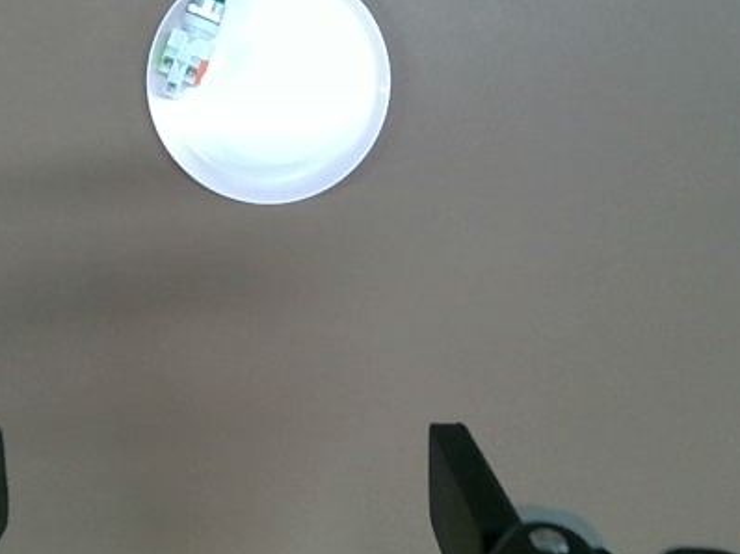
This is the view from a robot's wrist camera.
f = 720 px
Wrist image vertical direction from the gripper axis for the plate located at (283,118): Up
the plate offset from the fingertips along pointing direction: 0.410 m
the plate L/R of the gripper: Right
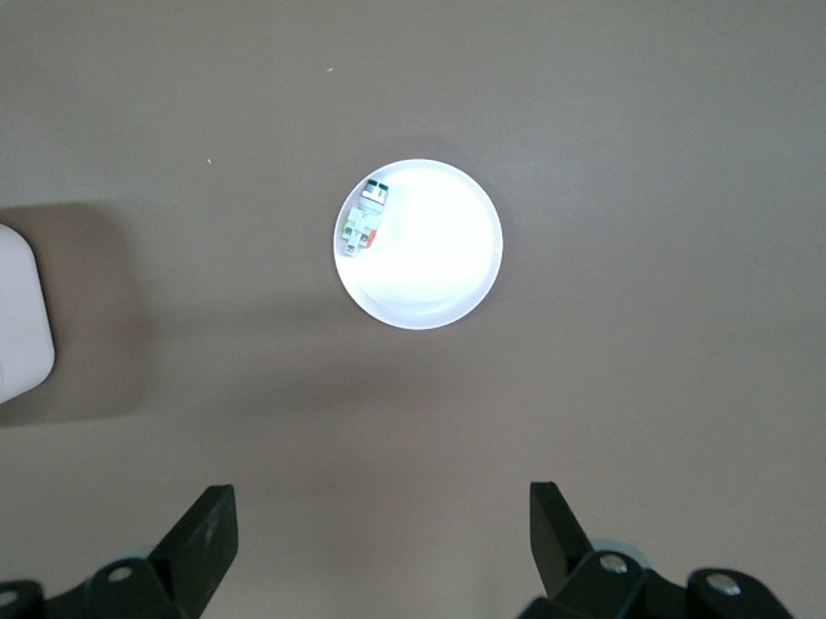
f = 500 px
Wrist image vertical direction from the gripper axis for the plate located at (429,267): Up
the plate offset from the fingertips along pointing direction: 0.410 m
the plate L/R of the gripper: Right
